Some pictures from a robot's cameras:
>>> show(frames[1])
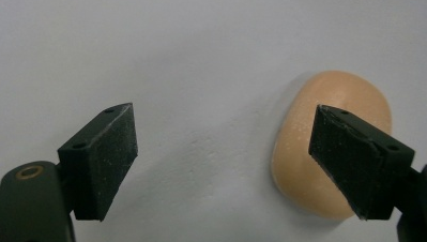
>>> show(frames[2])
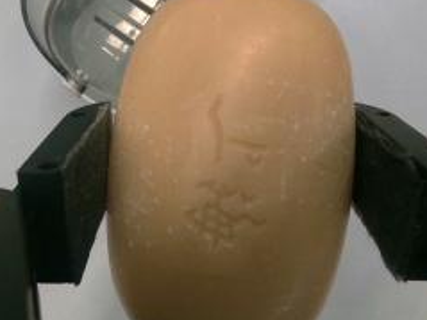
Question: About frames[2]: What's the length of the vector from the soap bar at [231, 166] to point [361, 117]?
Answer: Straight line: 1.7 in.

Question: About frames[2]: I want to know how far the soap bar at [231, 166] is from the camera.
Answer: The depth is 3.2 in.

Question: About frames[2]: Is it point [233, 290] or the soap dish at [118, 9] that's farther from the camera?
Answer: The soap dish at [118, 9] is the farther one.

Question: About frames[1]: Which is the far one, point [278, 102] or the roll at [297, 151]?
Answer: The farther one is point [278, 102].

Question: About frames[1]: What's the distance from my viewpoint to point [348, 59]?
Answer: The depth is 7.2 in.

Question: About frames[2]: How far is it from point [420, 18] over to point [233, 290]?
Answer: Roughly 7.4 in.

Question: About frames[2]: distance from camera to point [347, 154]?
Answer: Approximately 3.7 in.

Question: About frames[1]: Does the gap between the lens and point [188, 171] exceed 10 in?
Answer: no

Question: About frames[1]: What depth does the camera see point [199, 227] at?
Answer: Looks like 4.9 in.

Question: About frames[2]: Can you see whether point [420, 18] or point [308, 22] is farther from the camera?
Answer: Point [420, 18].

